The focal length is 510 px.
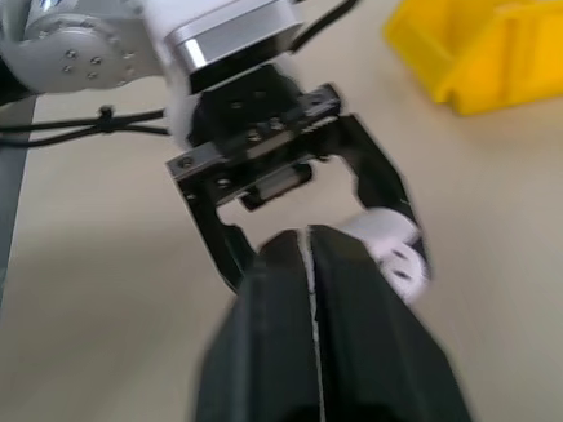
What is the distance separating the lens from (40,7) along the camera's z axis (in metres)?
0.24

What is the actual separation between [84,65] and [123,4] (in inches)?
1.45

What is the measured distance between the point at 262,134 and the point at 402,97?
0.23 m

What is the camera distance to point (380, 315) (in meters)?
0.07

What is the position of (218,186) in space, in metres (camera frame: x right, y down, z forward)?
(-0.023, -0.009, 0.189)

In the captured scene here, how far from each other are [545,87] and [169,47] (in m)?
0.27

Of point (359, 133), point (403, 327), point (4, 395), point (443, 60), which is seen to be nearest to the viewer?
point (403, 327)

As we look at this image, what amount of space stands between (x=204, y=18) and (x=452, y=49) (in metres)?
0.31

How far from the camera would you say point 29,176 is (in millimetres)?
379

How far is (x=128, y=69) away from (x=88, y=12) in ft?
0.11

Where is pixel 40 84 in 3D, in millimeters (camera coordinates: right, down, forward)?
(-124, -65, 259)

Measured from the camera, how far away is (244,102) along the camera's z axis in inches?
7.14

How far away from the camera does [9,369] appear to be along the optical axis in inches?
9.75

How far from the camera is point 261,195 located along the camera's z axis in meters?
0.20

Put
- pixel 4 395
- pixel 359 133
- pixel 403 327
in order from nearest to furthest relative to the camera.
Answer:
pixel 403 327 < pixel 359 133 < pixel 4 395

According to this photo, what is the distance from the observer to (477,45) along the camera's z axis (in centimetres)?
30.7

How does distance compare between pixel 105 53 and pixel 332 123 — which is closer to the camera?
pixel 332 123

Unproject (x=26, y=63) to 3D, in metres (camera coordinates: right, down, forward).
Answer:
(-0.126, -0.073, 0.248)

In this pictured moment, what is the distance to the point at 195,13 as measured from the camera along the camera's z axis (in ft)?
0.56

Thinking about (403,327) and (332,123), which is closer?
(403,327)

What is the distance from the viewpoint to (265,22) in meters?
0.17

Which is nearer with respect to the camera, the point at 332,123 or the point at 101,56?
the point at 332,123

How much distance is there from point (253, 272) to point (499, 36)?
29.1 centimetres
